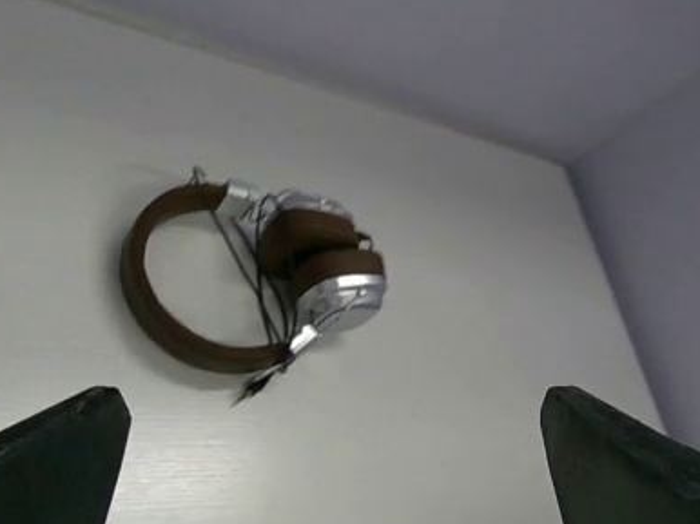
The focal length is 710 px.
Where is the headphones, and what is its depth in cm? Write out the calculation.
Position in the image: (323, 267)
Edge pixels: (189, 183), (301, 351)
Span in the image = sqrt((301 - 189)**2 + (351 - 183)**2) = 202 px
Physical span ~ 15.4 cm
Depth = focal length * physical span / span in the image = 710 * 15.4 / 202 = 54.1 cm
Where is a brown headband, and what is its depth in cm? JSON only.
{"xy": [158, 321], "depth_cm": 47.8}
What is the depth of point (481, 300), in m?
0.730
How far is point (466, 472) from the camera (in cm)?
61.1
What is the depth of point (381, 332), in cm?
62.3
